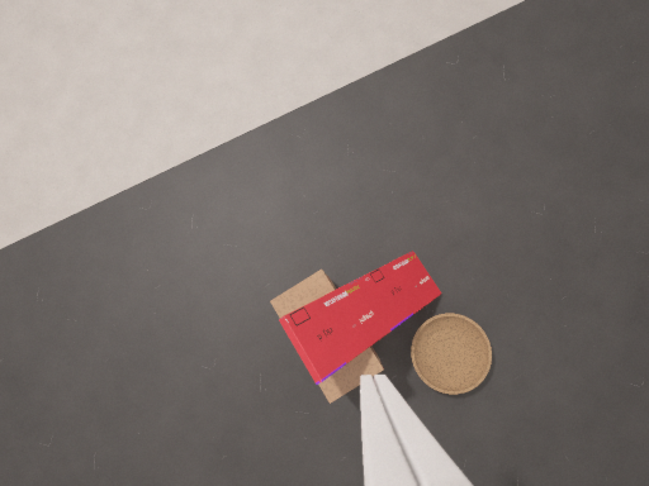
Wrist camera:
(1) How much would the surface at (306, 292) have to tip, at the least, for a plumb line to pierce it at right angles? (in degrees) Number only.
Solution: 0
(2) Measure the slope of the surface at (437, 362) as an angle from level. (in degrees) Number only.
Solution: 2
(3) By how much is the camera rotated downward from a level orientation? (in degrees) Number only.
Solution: 80
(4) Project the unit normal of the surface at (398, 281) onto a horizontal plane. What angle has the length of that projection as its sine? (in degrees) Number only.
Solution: 50
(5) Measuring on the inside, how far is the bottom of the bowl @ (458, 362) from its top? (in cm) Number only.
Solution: 1.7
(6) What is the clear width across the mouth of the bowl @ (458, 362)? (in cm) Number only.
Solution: 7.5
